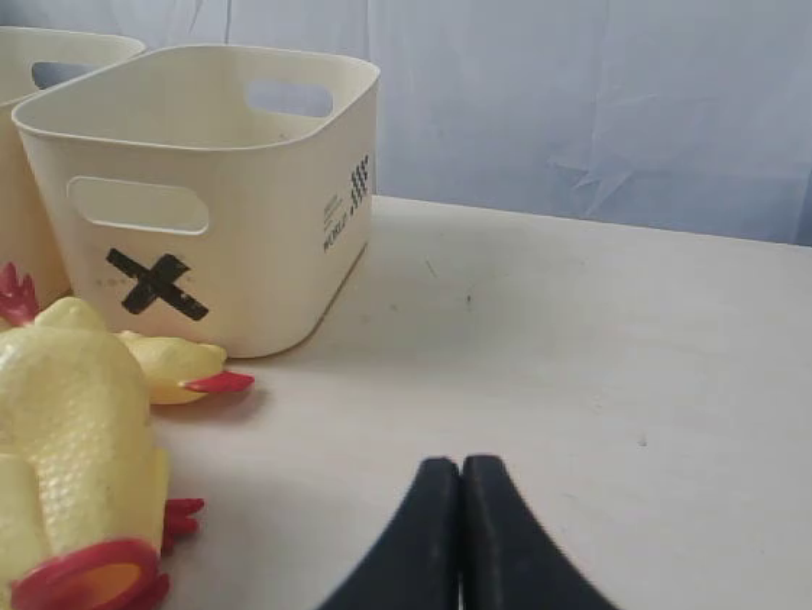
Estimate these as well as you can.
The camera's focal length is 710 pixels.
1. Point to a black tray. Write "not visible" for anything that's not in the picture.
not visible
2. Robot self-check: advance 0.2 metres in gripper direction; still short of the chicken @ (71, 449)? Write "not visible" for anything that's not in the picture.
No.
